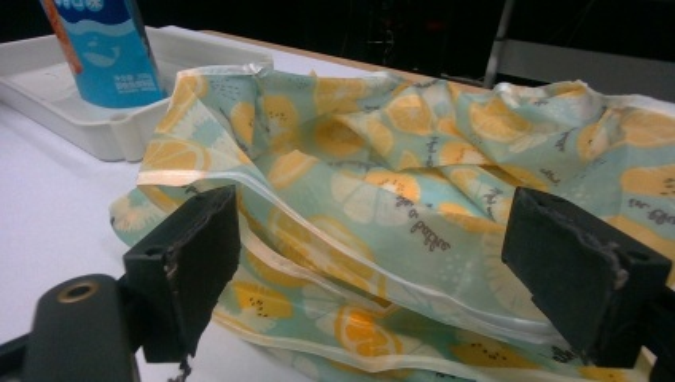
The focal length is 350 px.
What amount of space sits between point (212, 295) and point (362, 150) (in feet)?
0.675

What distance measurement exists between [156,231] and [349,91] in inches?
8.42

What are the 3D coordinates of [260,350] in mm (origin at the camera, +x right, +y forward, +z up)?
(-35, 157, -73)

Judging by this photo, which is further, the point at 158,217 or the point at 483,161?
the point at 483,161

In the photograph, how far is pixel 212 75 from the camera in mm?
180

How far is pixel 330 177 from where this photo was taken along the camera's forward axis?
13.8cm

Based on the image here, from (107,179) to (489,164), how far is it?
287 millimetres

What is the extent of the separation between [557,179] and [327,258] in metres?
0.171

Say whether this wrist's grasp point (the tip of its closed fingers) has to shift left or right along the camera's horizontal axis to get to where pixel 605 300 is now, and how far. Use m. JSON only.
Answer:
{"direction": "right", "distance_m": 0.041}

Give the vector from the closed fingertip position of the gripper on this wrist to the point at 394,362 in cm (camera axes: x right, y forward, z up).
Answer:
(1.4, 2.3, -6.1)

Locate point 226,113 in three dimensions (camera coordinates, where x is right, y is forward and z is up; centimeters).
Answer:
(-5.7, 18.1, 4.0)

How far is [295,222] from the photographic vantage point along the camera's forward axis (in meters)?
0.125

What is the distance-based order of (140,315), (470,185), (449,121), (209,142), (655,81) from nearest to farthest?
(140,315) → (209,142) → (470,185) → (449,121) → (655,81)

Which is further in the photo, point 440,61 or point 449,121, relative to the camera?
point 440,61

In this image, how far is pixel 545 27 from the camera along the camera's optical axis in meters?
1.429

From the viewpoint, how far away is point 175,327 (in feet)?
0.208

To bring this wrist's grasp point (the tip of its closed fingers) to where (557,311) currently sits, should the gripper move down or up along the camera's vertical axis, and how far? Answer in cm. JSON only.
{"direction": "down", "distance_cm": 2.0}

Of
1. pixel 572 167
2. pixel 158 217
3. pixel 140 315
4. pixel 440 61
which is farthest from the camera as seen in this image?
pixel 440 61

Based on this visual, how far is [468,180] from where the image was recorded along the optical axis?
0.242 m

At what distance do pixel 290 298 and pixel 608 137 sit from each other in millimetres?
177

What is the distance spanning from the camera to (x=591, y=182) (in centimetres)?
13.9

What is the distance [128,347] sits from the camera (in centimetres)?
4.7

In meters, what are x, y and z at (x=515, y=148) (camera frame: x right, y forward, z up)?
(0.125, 0.241, 0.029)

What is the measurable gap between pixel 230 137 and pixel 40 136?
0.944 ft

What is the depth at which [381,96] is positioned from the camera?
0.286 meters

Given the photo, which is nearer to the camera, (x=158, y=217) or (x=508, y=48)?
(x=158, y=217)

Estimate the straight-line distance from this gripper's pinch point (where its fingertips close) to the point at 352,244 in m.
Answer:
0.019
